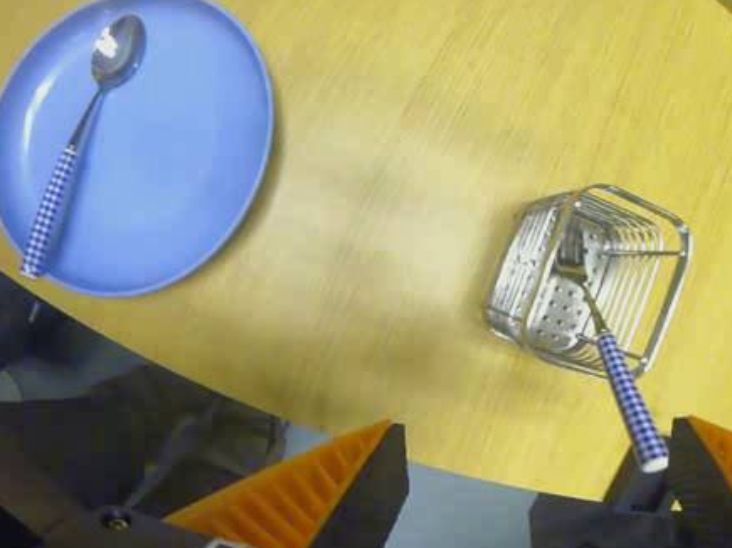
What's the distance to the spoon from the camera position, in millimetres?
317 millimetres.
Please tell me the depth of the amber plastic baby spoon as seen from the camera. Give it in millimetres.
I can't answer that: there isn't an amber plastic baby spoon in the photo.
Checking: how far is pixel (588, 384) from my camera right now, in millimetres?
334 millimetres.
i need the depth for pixel (103, 12)
Give it in millimetres.
296 millimetres.
